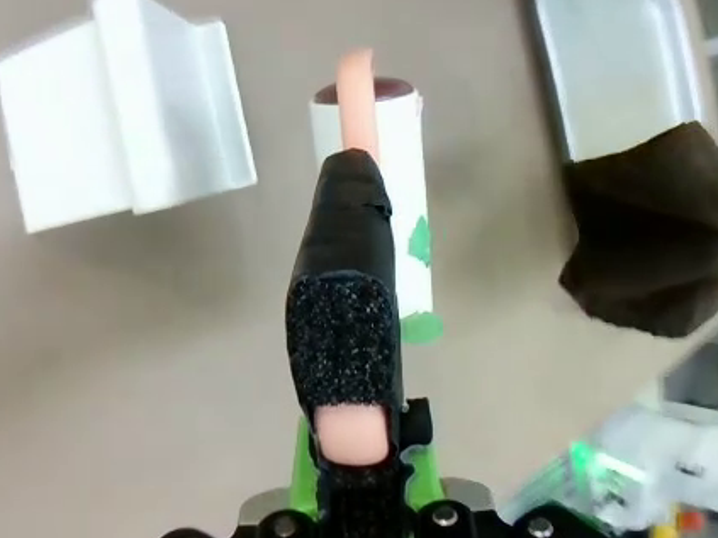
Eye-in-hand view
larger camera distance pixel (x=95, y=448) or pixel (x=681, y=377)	Pixel (x=681, y=377).
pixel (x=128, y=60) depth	266 mm.
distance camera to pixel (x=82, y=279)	342 mm.
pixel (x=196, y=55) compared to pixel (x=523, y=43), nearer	Pixel (x=196, y=55).
